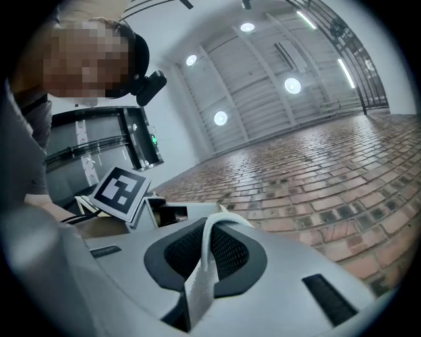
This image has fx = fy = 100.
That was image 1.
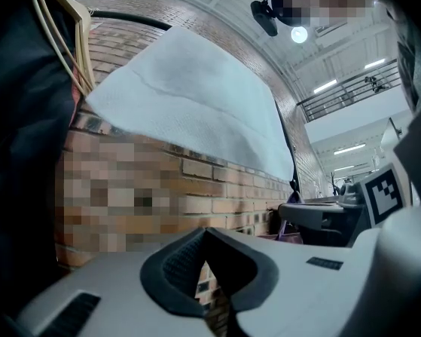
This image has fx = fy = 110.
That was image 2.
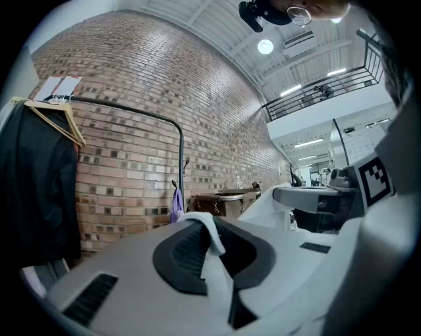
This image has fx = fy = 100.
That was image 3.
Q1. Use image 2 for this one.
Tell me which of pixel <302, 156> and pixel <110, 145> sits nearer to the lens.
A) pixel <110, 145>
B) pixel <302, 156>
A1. A

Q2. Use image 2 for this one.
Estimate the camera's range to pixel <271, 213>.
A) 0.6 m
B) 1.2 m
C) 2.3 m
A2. A

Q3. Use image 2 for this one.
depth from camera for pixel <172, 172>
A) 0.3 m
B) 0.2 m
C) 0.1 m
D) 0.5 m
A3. A

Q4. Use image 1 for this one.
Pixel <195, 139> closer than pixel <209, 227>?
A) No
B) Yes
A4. A

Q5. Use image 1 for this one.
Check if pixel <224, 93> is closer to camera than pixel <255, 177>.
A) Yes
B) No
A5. B

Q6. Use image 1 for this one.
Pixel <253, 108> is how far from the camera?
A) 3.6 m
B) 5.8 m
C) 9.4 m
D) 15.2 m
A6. A

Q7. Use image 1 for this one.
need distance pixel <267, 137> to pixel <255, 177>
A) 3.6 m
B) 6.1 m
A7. A

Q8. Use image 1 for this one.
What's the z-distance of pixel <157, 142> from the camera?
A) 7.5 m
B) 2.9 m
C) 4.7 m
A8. B

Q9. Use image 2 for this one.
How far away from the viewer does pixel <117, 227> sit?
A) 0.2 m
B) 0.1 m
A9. A

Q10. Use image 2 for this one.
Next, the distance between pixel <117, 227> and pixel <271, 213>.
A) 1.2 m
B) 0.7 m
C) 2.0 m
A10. B

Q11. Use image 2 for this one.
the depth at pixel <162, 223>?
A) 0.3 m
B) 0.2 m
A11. A

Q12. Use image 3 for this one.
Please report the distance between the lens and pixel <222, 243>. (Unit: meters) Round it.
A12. 0.1 m

